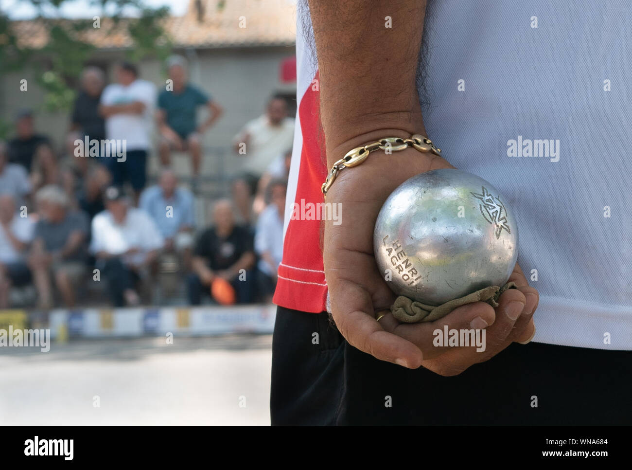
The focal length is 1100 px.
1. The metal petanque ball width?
73 millimetres.
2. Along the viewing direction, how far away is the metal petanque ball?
565 millimetres.
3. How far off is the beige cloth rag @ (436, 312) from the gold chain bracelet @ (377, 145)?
100 millimetres.
